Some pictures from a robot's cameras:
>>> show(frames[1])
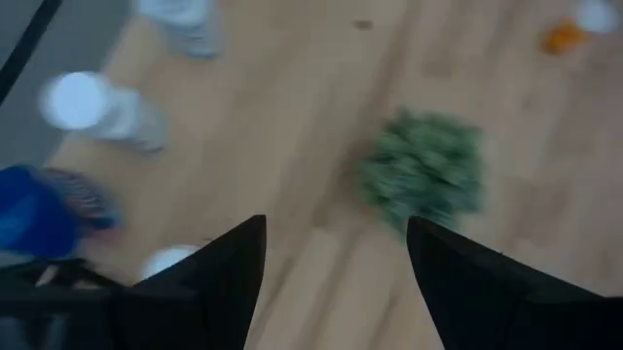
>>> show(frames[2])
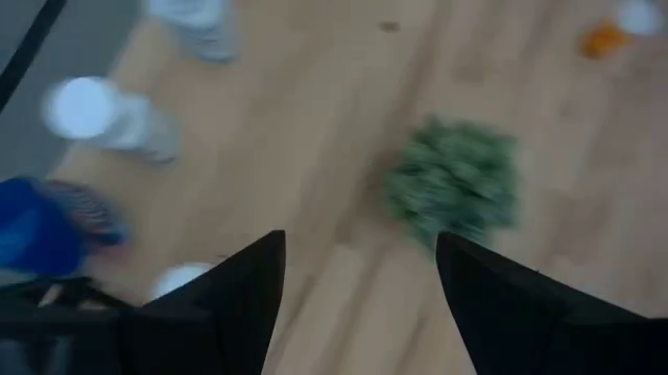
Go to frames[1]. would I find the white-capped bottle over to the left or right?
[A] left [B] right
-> [A] left
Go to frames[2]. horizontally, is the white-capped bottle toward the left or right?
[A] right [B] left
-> [B] left
